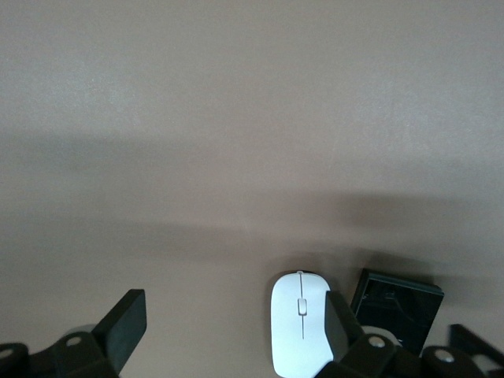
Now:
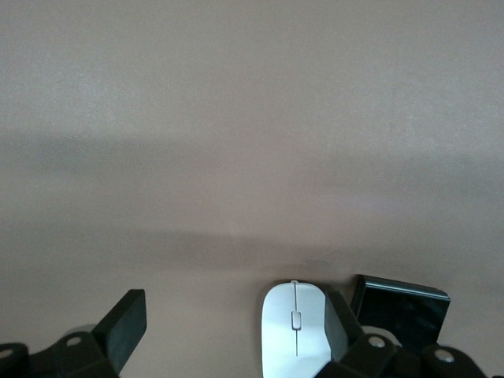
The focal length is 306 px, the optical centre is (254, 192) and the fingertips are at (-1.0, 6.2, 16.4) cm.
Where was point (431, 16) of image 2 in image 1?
[426, 36]
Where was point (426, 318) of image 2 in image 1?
[421, 310]
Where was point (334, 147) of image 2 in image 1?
[338, 151]
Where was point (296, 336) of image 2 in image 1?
[302, 321]
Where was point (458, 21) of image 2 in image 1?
[451, 41]
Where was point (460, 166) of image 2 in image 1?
[451, 170]
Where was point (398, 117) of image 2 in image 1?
[397, 125]
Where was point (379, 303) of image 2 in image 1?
[380, 294]
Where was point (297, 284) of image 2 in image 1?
[302, 274]
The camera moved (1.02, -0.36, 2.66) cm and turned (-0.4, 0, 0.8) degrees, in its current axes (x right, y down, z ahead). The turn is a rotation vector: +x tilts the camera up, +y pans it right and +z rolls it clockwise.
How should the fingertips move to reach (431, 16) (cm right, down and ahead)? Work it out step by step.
Match in image 1: (426, 36)
Lens distortion: small
Without the rotation = (426, 36) rotated by (0.4, 0, -0.8) degrees = (424, 31)
Shift in y = 31 - 16 = 15 px
Pixels from centre = 31 - 192 = -161 px
Depth = (focal length · move down - pixels from centre · move ahead) / shift = (306 · (-0.36) - (-161) · 2.66) / 15 = (-110.16 - (-428.26)) / 15 = 318.1 / 15 = 21.2 cm
Right of the camera ≈ 12.4 cm
Down from the camera ≈ -12.3 cm
Offset = (right, down, depth) - fingertips = (12.4, -12.3, 21.2) - (-1.0, 6.2, 16.4) = (13.4, -18.5, 4.8) cm
Between the fingers? no
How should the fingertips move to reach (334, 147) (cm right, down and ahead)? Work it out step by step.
Match in image 1: (338, 151)
Lens distortion: small
Without the rotation = (338, 151) rotated by (0.4, 0, -0.8) degrees = (337, 148)
Shift in x = 337 - 334 = 3 px, too small to triangulate
Depth ≈ 23.9 cm
Right of the camera = (x - centre x) · depth / focal length = (334 - 254) · 23.9 / 306 = 6.2 cm
Down from the camera = (y - centre y) · depth / focal length = (147 - 192) · 23.9 / 306 = -3.5 cm
Offset = (right, down, depth) - fingertips = (6.2, -3.5, 23.9) - (-1.0, 6.2, 16.4) = (7.2, -9.7, 7.5) cm
Between the fingers? no
